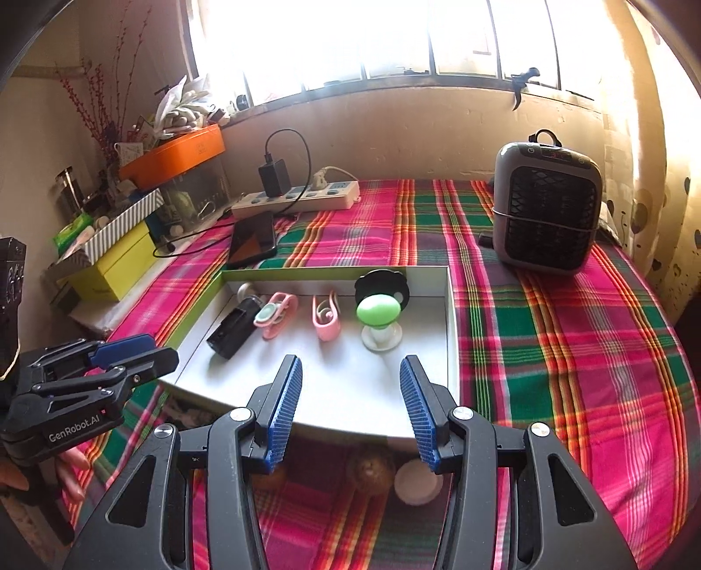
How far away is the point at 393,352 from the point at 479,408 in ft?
0.264

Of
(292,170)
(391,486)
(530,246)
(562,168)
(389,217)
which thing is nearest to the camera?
(391,486)

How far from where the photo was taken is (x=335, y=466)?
147 millimetres

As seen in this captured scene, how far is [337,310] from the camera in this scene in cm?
23.4

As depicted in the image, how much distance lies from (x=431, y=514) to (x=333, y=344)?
6.02 inches

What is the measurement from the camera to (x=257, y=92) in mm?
484

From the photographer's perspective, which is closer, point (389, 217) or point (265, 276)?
point (265, 276)

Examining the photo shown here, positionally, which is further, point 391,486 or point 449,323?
point 449,323

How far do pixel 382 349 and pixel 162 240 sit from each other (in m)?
0.584

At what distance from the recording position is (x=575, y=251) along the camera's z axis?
0.643 ft

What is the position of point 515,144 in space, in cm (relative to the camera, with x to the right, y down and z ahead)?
(15.5, -13.9, 18.6)

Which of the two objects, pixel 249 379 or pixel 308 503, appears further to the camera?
pixel 249 379

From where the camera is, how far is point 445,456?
0.208ft

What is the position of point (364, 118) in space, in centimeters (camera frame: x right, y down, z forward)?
(3.3, -36.2, 47.1)

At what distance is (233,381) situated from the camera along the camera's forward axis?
0.208 metres

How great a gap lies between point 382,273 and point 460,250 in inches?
4.83

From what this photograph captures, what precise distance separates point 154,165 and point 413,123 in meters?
0.543

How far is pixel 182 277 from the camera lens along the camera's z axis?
0.367m

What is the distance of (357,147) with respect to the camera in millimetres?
515

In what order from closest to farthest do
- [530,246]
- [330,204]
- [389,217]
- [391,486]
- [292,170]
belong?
[391,486], [530,246], [389,217], [330,204], [292,170]

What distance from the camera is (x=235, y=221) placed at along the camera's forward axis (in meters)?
0.502

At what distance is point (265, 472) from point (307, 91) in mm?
629

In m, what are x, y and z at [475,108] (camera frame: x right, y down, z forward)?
(0.247, -0.362, 0.391)
